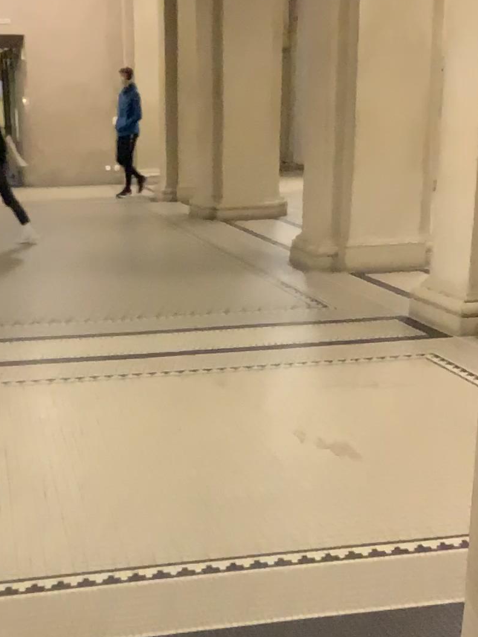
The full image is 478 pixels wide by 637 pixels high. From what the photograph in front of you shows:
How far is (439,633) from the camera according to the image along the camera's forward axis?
269 cm

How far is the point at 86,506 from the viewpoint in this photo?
351 centimetres

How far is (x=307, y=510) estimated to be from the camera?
351 cm

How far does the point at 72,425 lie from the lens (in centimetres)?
443

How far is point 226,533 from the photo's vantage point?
331cm

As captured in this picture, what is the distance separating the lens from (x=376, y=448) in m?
4.13

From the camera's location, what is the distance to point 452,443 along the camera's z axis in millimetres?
4153

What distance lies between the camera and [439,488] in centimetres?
373
